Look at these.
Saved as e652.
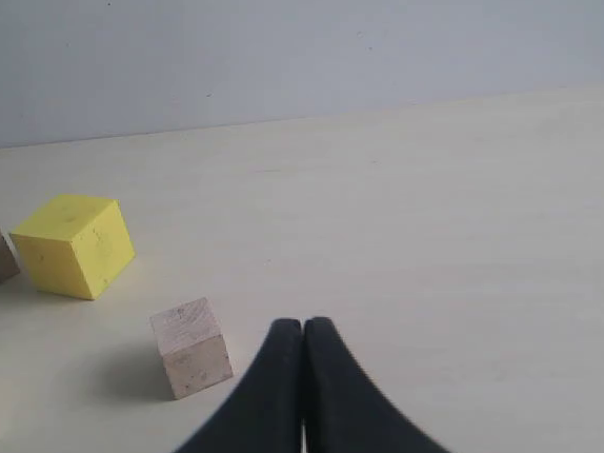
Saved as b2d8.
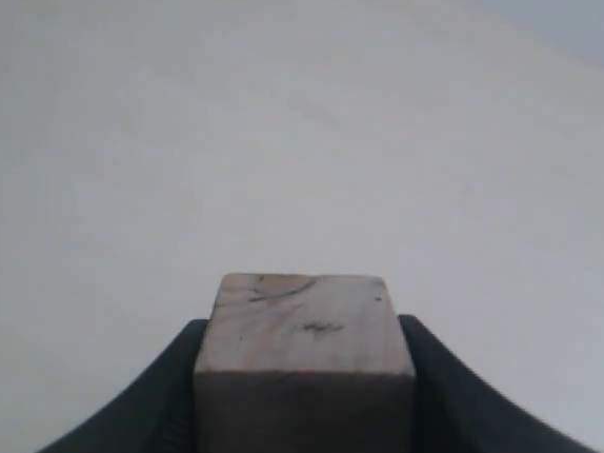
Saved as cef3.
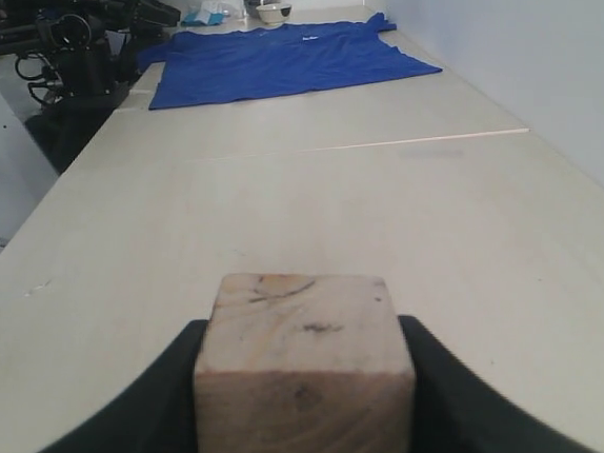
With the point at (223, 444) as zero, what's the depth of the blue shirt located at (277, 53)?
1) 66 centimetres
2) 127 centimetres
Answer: 2) 127 centimetres
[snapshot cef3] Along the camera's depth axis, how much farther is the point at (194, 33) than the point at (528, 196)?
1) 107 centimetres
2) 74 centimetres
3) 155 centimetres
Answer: 1) 107 centimetres
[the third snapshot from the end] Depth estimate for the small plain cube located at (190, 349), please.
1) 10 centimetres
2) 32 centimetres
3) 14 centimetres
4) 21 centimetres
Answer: 2) 32 centimetres
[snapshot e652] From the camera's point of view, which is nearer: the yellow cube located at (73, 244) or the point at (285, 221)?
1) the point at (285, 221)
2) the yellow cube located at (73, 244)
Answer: 2) the yellow cube located at (73, 244)
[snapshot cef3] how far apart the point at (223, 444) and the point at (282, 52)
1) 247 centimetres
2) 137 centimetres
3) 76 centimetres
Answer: 2) 137 centimetres
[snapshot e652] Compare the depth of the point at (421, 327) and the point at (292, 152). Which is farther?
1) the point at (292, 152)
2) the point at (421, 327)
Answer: 1) the point at (292, 152)
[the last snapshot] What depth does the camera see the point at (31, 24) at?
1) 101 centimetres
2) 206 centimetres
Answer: 1) 101 centimetres
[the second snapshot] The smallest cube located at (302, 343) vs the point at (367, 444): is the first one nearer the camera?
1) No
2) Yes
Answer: 1) No
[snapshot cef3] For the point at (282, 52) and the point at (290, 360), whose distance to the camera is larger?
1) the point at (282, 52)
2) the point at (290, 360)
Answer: 1) the point at (282, 52)
